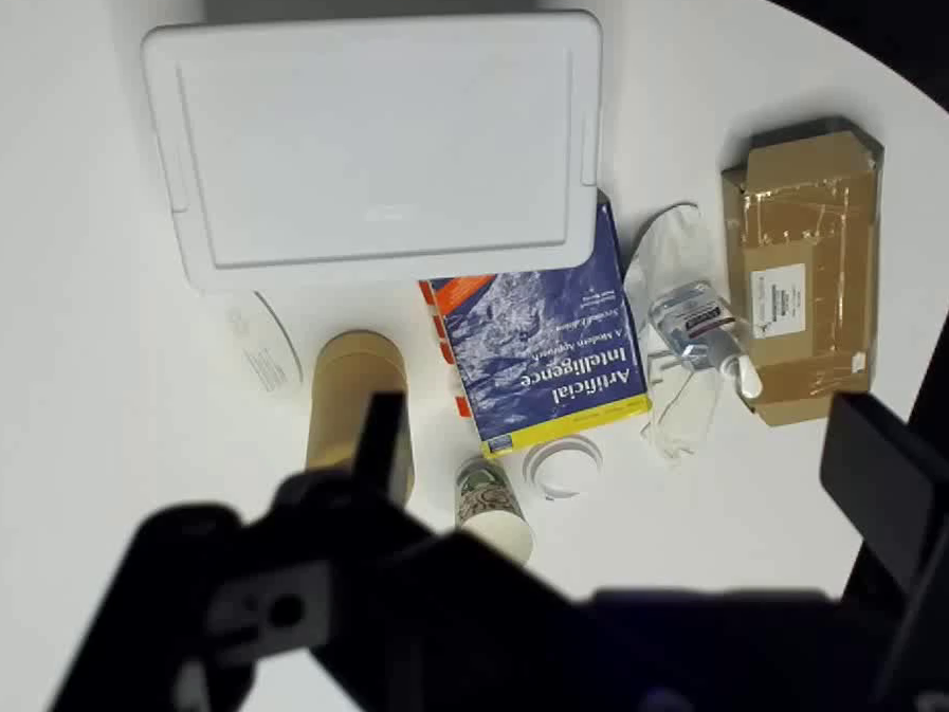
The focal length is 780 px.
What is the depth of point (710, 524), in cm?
95.7
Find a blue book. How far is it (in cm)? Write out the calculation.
Position in the image: (545, 336)
Opposite edges: (449, 362), (628, 306)
Size in the image = √((628 - 449)² + (362 - 306)²) = 188 px
True size ≈ 18.6 cm
Distance from the camera = focal length · true size / size in the image = 780 · 18.6 / 188 = 77.2 cm
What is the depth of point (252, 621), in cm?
11.3
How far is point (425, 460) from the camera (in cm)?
86.9
